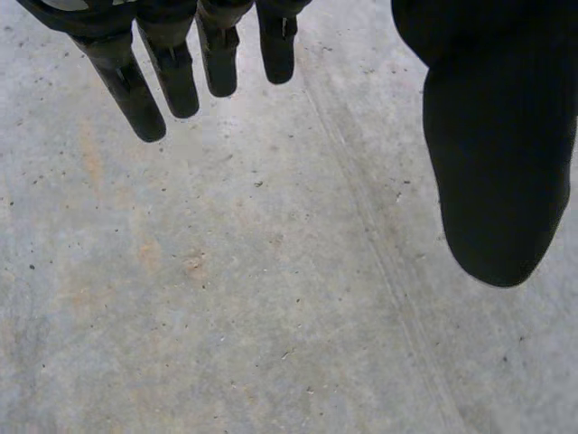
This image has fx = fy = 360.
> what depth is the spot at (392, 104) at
Somewhere near 22.4 inches.
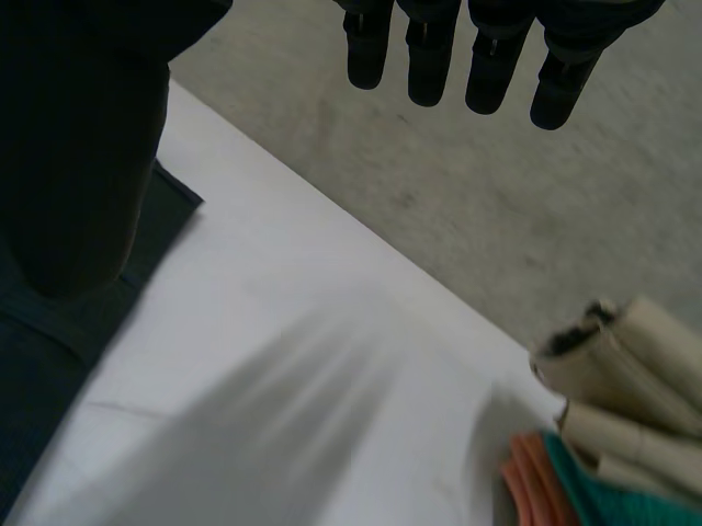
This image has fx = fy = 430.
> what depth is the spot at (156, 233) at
Somewhere near 13.8 inches.
